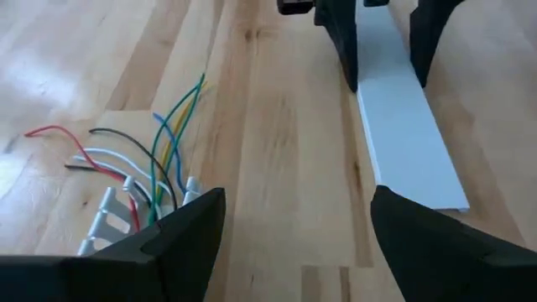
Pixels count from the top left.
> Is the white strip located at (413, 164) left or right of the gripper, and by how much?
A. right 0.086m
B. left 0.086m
A
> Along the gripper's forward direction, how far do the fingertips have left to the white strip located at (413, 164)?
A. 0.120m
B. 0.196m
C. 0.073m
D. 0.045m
C
